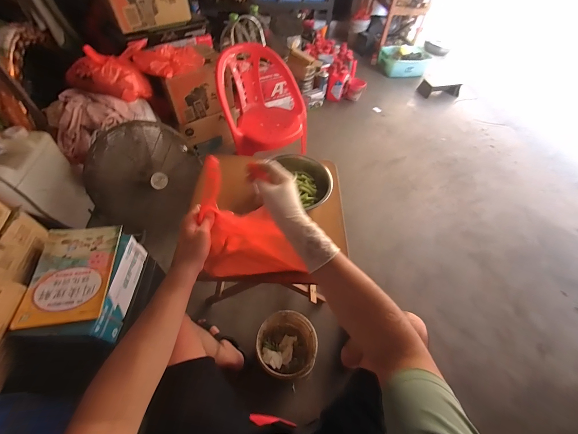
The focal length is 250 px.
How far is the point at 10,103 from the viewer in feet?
3.29

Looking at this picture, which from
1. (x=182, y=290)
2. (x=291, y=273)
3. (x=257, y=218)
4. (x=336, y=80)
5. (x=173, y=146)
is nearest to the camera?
(x=182, y=290)

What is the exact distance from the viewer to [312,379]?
953 millimetres

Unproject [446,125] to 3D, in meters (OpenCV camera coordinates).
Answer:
(1.305, -0.758, 2.087)

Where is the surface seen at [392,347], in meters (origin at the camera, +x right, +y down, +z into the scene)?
(0.138, 0.174, 0.336)

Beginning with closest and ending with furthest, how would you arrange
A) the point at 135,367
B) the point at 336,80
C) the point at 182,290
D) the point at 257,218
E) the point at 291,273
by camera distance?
the point at 135,367 → the point at 182,290 → the point at 257,218 → the point at 291,273 → the point at 336,80

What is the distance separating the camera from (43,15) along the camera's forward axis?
114.0cm

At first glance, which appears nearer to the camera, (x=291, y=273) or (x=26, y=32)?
(x=291, y=273)

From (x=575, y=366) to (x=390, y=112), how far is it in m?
2.02

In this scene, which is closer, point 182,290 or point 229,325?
point 182,290

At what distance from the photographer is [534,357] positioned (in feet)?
3.59

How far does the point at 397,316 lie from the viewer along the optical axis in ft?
1.13

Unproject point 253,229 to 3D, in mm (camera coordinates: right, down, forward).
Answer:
(-73, 27, 521)

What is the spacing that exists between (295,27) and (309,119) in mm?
833

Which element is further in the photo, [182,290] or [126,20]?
[126,20]

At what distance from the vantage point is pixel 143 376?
0.37 m

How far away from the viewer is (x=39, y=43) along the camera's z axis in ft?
3.87

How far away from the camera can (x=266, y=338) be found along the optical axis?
0.99 m

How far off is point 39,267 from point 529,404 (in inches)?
73.16

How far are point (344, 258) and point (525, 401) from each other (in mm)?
1287

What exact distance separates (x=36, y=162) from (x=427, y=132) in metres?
2.39

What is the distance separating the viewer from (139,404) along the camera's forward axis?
0.36 metres

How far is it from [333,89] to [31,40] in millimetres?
1853
